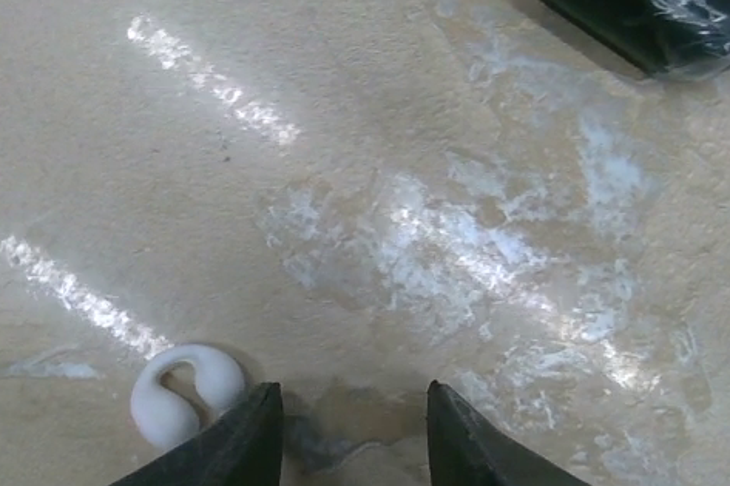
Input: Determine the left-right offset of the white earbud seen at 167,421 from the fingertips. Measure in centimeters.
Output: 4.8 centimeters left.
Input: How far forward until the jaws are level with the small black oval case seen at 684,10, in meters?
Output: Roughly 0.051 meters.
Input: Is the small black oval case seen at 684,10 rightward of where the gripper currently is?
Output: Yes.
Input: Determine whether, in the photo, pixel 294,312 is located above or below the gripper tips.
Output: Above.
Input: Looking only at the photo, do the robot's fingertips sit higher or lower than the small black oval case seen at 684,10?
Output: Lower.
